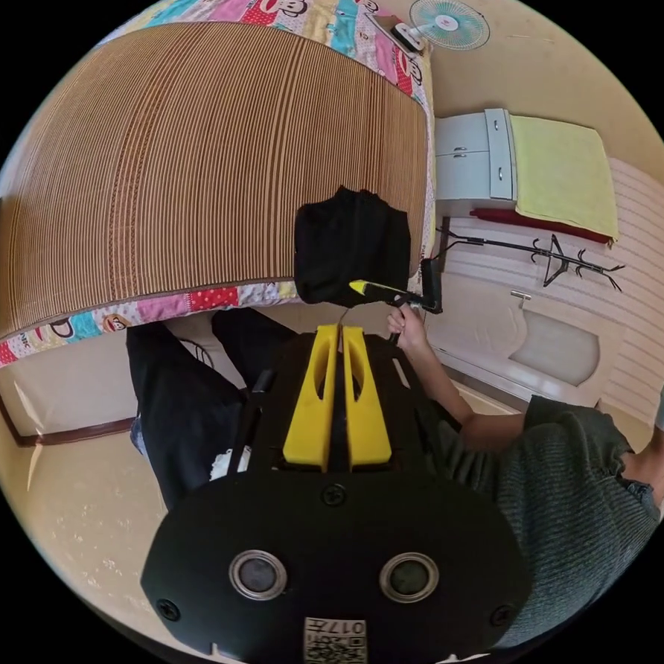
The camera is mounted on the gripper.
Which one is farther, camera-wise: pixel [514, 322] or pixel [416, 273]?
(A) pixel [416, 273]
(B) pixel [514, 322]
B

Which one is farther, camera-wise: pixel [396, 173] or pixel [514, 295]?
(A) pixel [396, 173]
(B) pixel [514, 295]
B

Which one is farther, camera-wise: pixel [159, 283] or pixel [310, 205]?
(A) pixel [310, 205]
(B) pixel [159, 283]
A

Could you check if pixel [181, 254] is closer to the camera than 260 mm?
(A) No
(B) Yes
A

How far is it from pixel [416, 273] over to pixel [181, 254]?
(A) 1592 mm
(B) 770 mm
B

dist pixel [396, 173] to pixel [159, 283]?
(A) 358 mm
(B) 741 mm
B

